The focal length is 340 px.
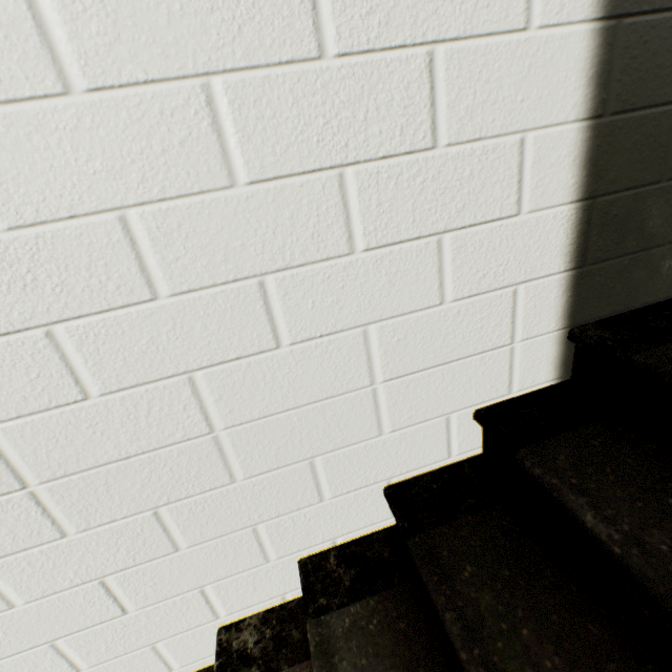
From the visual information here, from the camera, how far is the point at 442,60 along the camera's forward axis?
2.02 ft

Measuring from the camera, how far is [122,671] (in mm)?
1022

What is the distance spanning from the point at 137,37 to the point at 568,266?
1.00 m

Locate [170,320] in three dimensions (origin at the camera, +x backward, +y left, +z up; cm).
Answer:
(-67, 33, 3)

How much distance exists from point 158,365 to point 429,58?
79cm

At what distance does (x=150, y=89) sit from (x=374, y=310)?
0.56m

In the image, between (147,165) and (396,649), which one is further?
(396,649)

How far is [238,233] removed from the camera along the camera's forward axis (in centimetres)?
64

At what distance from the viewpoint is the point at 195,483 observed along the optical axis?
83 centimetres

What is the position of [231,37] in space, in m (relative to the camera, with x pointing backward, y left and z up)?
(-0.53, 0.17, 0.47)

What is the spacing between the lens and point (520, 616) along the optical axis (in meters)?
0.67

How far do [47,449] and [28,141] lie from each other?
59 cm

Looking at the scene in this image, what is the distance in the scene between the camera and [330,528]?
101 cm

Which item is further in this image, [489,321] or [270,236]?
[489,321]

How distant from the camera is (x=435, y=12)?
1.92ft

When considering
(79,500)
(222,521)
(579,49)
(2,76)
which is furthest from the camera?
(222,521)

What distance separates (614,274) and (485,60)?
0.65 meters

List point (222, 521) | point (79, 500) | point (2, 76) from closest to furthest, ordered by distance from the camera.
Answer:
point (2, 76), point (79, 500), point (222, 521)

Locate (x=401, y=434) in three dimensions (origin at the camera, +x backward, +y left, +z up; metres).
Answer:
(-0.94, -0.18, -0.27)

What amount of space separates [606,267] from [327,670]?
121cm

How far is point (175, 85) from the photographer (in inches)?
21.2

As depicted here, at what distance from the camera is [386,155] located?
654 millimetres
